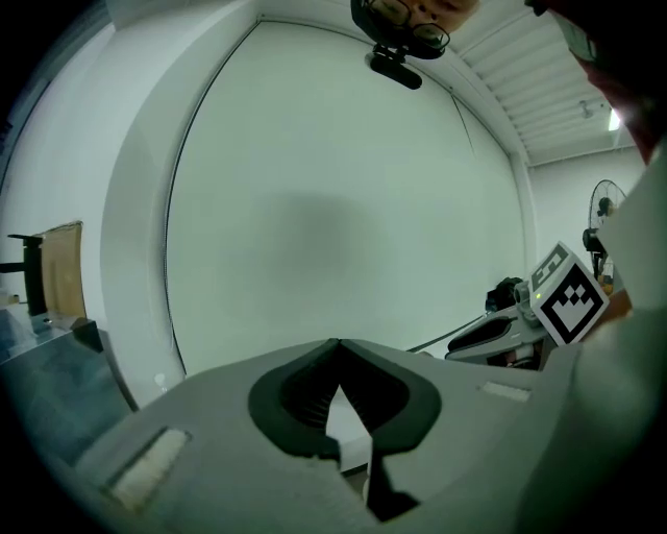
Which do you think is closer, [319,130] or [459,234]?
[319,130]

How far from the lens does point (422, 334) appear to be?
637mm

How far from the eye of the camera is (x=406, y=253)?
584 mm

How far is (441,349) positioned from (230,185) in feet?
3.90

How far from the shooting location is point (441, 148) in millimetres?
679

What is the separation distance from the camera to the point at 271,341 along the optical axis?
0.44 meters

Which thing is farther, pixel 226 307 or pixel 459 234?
pixel 459 234

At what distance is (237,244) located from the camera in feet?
1.31

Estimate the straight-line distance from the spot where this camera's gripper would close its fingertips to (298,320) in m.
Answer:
0.39

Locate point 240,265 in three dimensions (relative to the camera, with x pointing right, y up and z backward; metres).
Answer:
(-0.268, -0.005, -0.404)

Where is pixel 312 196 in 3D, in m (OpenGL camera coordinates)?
(-0.071, 0.208, -0.462)

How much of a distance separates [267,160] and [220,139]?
18.6cm

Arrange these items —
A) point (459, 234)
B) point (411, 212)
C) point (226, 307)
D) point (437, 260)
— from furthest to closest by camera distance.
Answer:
point (459, 234) → point (437, 260) → point (411, 212) → point (226, 307)

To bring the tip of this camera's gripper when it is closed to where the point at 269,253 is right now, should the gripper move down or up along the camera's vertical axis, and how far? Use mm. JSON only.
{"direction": "up", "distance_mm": 81}

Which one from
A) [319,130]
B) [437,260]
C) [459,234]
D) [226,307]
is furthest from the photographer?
[459,234]

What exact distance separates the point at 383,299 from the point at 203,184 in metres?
0.70

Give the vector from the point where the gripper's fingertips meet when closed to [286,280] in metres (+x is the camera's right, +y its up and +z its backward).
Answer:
(-0.152, 0.005, -0.337)

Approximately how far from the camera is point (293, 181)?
0.44 meters

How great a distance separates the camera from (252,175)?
40.2 centimetres

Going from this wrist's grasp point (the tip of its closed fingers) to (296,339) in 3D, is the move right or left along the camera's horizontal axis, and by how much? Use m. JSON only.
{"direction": "left", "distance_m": 0.130}

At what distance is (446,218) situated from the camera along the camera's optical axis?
26.41 inches

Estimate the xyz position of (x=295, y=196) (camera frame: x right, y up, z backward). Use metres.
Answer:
(-0.120, 0.203, -0.446)

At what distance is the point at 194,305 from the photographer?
36.1 centimetres

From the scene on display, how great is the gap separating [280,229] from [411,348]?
0.72 m

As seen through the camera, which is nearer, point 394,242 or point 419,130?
point 394,242

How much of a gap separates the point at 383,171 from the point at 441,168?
431 millimetres

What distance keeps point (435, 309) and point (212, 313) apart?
0.88 m
